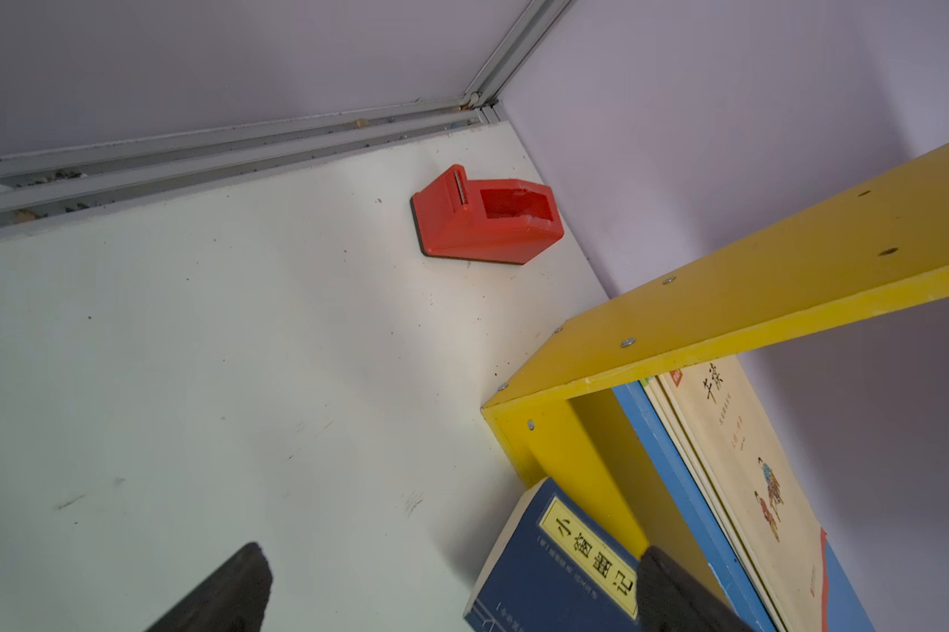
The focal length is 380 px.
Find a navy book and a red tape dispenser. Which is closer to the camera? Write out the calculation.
Navy book: pixel (553, 604), depth ≈ 25.4 cm
Red tape dispenser: pixel (496, 221), depth ≈ 35.5 cm
Comparison: 25.4 < 35.5
Answer: navy book
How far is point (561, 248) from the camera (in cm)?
52.5
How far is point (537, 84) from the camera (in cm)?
52.3
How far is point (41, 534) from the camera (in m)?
0.179
